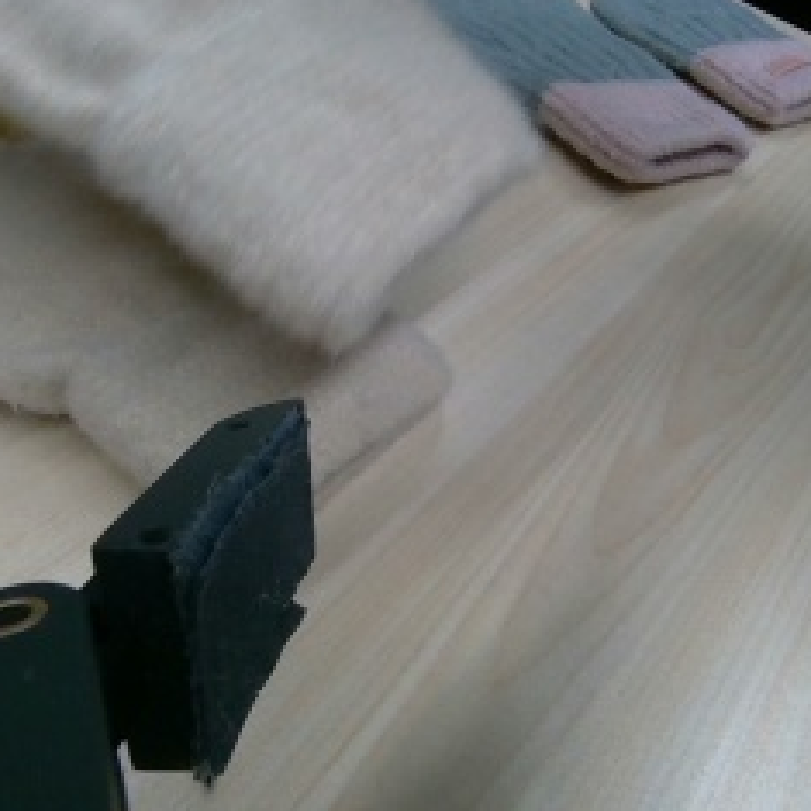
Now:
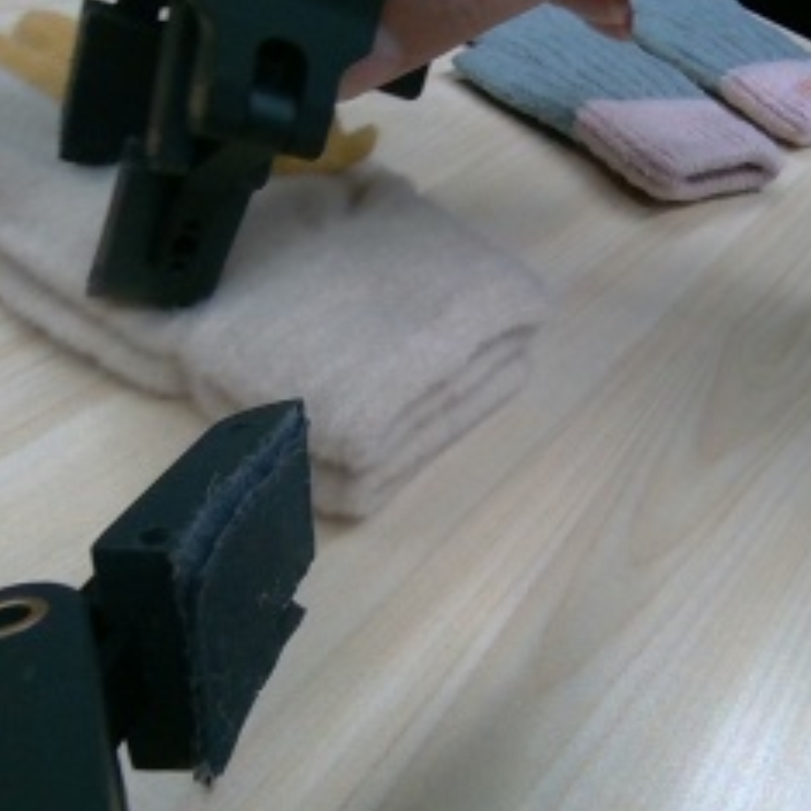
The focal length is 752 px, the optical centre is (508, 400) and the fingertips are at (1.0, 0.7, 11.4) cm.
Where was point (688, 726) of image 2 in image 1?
[651, 718]
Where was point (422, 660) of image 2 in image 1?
[377, 657]
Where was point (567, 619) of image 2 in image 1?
[527, 612]
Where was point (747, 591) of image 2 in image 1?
[713, 579]
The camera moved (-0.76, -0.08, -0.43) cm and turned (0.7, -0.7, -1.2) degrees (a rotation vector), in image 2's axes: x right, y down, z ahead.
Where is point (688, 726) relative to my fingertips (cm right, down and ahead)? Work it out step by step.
In image 1: (651, 718)
Lens distortion: small
Without the rotation = (651, 718) rotated by (-0.7, 0.7, 1.2) degrees = (654, 733)
Disparity in x = 654 − 688 = -34 px
Pixels from centre = 654 − 508 = 146 px
Depth = (focal length × move right − pixels from centre × move ahead) / disparity = (752 × (-0.76) − 146 × (-0.43)) / (-34) = (-571.52 − (-62.78)) / (-34) = -508.74 / (-34) = 15.0 cm
Right of the camera = (x − centre x) × depth / focal length = (688 − 508) × 15.0 / 752 = 3.6 cm
Down from the camera = (y − centre y) × depth / focal length = (726 − 400) × 15.0 / 752 = 6.5 cm
Offset = (right, down, depth) − fingertips = (3.6, 6.5, 15.0) − (1.0, 0.7, 11.4) = (2.6, 5.8, 3.6) cm
Between the fingers? no
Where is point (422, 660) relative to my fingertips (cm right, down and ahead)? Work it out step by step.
In image 1: (377, 657)
Lens distortion: small
Without the rotation = (377, 657) rotated by (-0.7, 0.7, 1.2) degrees = (380, 664)
Disparity in x = 380 − 422 = -42 px
Pixels from centre = 380 − 508 = -128 px
Depth = (focal length × move right − pixels from centre × move ahead) / disparity = (752 × (-0.76) − (-128) × (-0.43)) / (-42) = (-571.52 − 55.04) / (-42) = -626.56 / (-42) = 14.9 cm
Right of the camera = (x − centre x) × depth / focal length = (422 − 508) × 14.9 / 752 = -1.7 cm
Down from the camera = (y − centre y) × depth / focal length = (660 − 400) × 14.9 / 752 = 5.2 cm
Offset = (right, down, depth) − fingertips = (-1.7, 5.2, 14.9) − (1.0, 0.7, 11.4) = (-2.7, 4.5, 3.5) cm
Between the fingers? no
